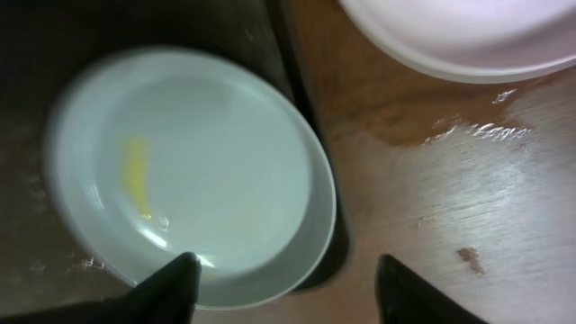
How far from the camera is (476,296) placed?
215 millimetres

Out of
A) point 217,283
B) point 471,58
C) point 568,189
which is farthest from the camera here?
point 217,283

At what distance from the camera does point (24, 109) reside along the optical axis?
198 millimetres

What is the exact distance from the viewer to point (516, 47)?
5.80 inches

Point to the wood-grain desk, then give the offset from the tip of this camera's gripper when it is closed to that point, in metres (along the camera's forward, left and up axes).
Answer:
(468, 224), offset (0.098, -0.122, -0.007)

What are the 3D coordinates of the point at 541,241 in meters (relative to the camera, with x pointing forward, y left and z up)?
(0.191, -0.169, -0.053)

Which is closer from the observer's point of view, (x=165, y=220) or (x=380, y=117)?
(x=380, y=117)

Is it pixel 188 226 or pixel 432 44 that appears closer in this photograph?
pixel 432 44

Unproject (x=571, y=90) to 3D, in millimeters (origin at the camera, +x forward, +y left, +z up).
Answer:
(155, -153, 38)

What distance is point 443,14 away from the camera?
0.15 metres

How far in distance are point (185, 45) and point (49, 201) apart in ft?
0.56

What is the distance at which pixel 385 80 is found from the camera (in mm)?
164

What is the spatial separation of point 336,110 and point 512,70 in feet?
0.30

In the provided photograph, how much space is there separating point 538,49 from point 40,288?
16.31 inches

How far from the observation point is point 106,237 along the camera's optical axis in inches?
8.46

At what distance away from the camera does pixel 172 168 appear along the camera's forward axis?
0.20 m

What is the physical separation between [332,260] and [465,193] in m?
0.10

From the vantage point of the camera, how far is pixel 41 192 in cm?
22.4
